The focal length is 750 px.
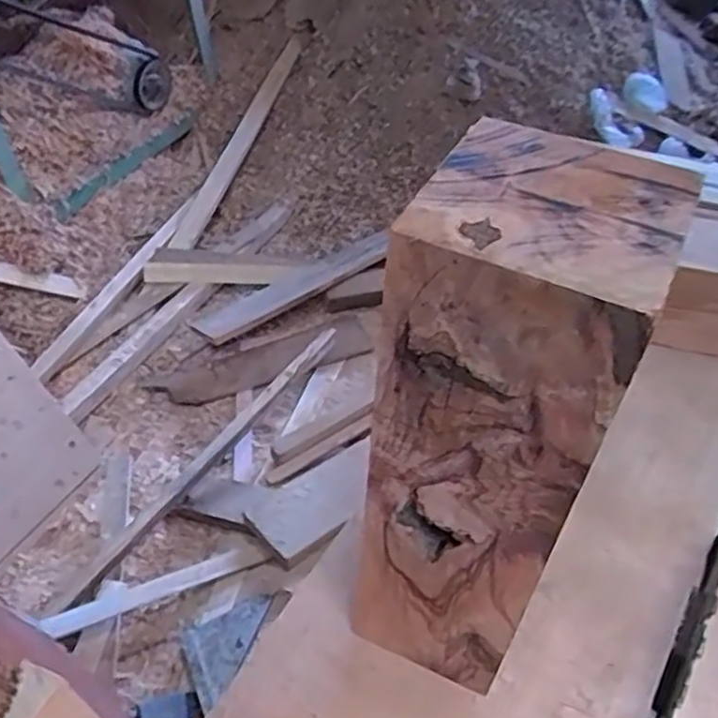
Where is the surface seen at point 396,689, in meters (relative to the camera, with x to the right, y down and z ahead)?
(0.025, 0.226, 0.512)

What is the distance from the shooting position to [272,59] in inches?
81.03

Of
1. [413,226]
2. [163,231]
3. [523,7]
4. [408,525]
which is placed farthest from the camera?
[523,7]

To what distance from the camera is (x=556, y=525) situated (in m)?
0.35

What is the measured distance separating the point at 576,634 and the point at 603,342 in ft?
1.14

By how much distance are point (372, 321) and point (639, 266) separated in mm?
1415

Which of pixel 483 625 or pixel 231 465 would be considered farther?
pixel 231 465

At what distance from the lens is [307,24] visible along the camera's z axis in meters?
2.04

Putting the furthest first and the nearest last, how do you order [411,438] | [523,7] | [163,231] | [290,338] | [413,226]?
[523,7] → [163,231] → [290,338] → [411,438] → [413,226]

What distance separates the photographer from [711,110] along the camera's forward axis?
2244mm

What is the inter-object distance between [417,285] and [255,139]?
1829 mm

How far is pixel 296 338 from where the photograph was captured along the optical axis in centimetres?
164.8

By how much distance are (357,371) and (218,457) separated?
0.36m

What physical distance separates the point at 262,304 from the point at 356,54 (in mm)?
773

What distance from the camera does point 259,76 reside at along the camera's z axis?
2051mm

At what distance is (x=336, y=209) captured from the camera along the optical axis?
1.91m

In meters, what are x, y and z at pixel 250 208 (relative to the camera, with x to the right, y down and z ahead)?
(-0.277, -0.385, 1.907)

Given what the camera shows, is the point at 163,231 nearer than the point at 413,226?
No

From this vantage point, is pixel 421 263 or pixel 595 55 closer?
pixel 421 263

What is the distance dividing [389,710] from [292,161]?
1.60m

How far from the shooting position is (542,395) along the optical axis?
11.81 inches

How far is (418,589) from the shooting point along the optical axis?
451mm

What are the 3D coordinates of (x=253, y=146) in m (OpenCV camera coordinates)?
(-0.282, -0.567, 1.988)
